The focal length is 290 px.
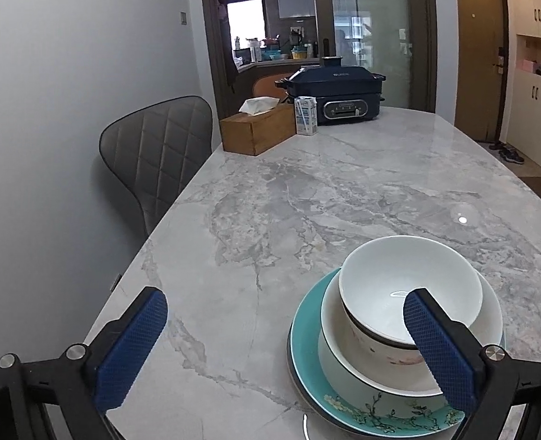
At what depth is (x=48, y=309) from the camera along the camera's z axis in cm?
63.3

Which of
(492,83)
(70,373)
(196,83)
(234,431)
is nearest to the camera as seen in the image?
(70,373)

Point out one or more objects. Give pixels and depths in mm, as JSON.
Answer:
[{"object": "grey chair", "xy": [153, 156], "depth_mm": 905}, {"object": "wooden tissue box", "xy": [258, 126], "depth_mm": 705}, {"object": "small carton", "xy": [306, 116], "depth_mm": 786}, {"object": "shallow white bowl", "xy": [387, 377], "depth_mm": 183}, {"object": "teal floral plate", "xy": [387, 421], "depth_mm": 169}, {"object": "dark electric cooker", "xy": [333, 96], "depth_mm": 829}]

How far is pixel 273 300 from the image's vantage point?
0.33m

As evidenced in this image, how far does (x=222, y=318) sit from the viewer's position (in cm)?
31.9

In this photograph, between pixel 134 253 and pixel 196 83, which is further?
pixel 196 83

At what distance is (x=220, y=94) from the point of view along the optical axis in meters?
1.86

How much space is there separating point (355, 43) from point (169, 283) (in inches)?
81.39

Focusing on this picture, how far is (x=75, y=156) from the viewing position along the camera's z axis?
2.486 feet

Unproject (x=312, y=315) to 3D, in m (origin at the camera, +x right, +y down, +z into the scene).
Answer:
(0.040, 0.092, 0.266)

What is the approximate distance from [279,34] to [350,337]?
14.996ft

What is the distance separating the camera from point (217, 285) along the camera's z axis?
365 mm

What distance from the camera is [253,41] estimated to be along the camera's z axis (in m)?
3.73

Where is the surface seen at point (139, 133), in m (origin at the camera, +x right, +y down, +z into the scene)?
(-0.439, -0.283, 0.863)

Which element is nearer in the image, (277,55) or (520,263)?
(520,263)

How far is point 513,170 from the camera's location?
2087 mm

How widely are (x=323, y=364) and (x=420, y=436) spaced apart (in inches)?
4.31

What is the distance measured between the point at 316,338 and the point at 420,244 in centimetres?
12.9
